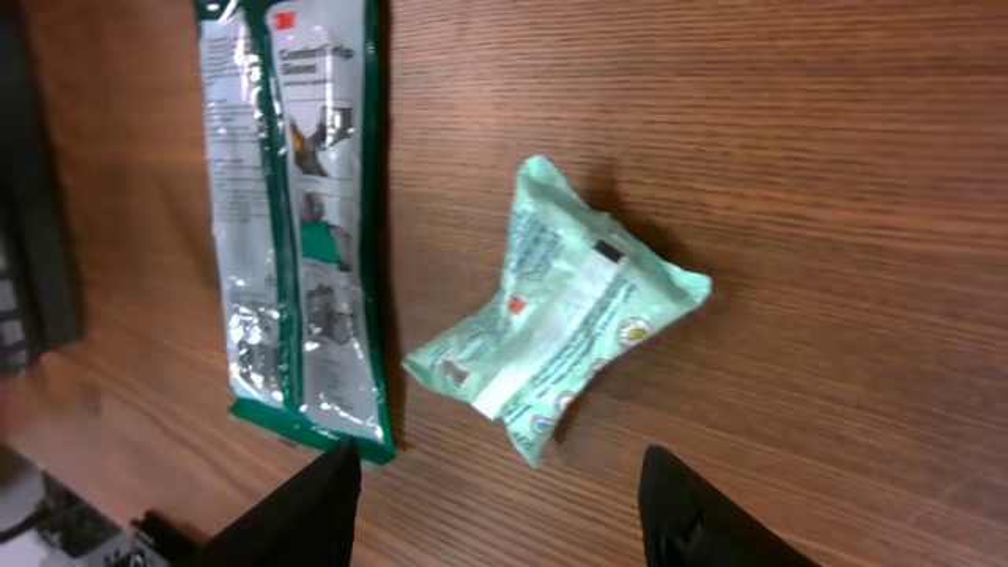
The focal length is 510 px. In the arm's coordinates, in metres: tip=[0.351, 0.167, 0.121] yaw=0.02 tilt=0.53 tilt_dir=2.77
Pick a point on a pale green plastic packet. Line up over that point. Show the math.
Pale green plastic packet: pixel (592, 293)
Spot straight below the gripper: (630, 327)
Offset right in the picture ~ -0.013 m
Offset up in the picture ~ 0.011 m
Picture right, in the arm's axes = (cos(yaw), sin(yaw)) = (cos(0.02), sin(0.02)) = (1.000, 0.020)
Picture up, in the arm's axes = (-sin(yaw), cos(yaw)) = (-0.020, 1.000)
Move = offset right * picture right + offset up * picture up = -0.013 * (1.000, 0.020) + 0.011 * (-0.020, 1.000) = (-0.013, 0.011) m
Goal = tip + move = (0.351, 0.167) + (-0.013, 0.011) = (0.338, 0.178) m
Length of the move = sqrt((-0.013)**2 + 0.011**2) = 0.017 m
Lined up before the move (within 0.02 m)? 0.017 < 0.02, so yes
